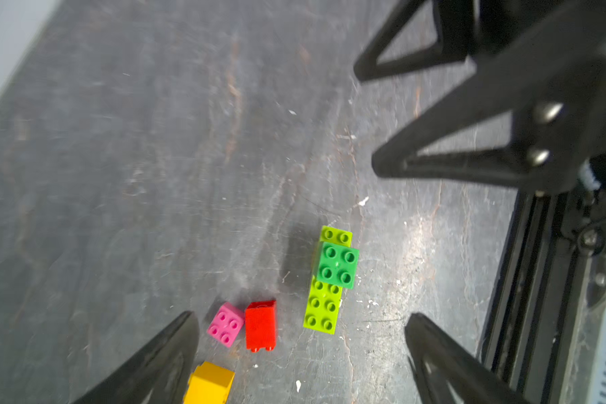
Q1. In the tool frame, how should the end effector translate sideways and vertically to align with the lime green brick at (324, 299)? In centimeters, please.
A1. right 2.1 cm, down 9.3 cm

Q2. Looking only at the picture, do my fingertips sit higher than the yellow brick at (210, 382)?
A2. yes

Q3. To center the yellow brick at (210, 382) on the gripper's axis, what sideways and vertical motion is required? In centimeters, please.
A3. left 9.8 cm, down 17.7 cm

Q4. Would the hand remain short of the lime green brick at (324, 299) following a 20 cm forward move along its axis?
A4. no

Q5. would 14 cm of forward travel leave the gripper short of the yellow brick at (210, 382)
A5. no

